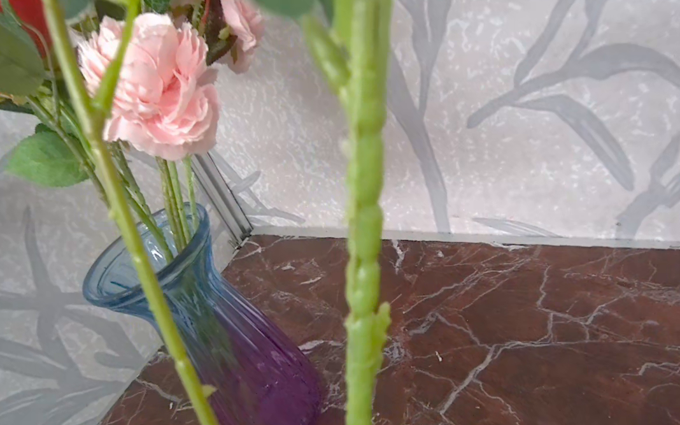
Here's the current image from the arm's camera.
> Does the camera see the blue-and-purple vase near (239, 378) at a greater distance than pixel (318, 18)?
Yes
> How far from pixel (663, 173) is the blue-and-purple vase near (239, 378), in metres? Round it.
Roughly 0.43 m
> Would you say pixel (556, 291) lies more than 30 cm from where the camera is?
Yes
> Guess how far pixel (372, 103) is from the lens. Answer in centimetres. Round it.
Roughly 6 cm
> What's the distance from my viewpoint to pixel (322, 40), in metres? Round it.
Roughly 0.07 m
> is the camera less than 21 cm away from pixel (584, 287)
No
